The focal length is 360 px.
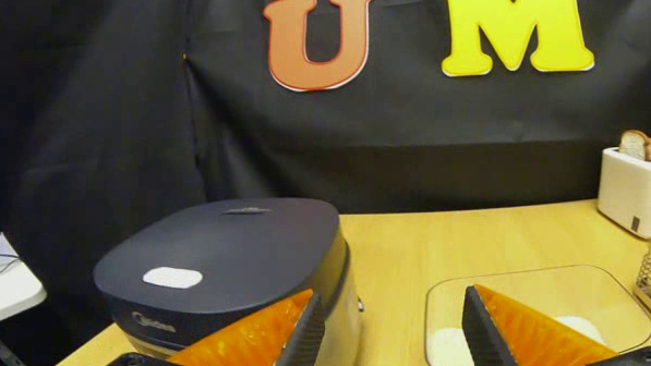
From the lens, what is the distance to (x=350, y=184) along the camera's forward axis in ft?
2.825

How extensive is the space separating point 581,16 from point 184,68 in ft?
3.490

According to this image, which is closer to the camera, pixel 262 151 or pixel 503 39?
pixel 503 39

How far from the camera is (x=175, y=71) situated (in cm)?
92.4

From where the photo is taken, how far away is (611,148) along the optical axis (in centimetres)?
54.5

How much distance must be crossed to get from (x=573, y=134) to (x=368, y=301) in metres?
0.571

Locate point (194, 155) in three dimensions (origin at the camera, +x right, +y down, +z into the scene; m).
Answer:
(-0.406, -0.086, 1.010)

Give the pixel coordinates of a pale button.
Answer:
[172,278]

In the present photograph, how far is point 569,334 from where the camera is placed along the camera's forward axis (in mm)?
83

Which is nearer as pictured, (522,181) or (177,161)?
(522,181)

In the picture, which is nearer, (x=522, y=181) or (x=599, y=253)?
(x=599, y=253)

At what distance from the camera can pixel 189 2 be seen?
2.960 feet

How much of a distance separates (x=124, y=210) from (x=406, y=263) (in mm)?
774

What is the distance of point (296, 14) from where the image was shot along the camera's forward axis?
0.812 m

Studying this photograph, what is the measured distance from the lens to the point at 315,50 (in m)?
0.809

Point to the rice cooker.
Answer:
(226, 277)

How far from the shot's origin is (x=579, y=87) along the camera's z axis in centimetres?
54.9

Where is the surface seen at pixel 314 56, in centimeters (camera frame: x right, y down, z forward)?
(-3.7, -35.6, 81.3)

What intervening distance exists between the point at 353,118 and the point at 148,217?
0.669 meters

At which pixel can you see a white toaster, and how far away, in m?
[642, 190], 0.403 m
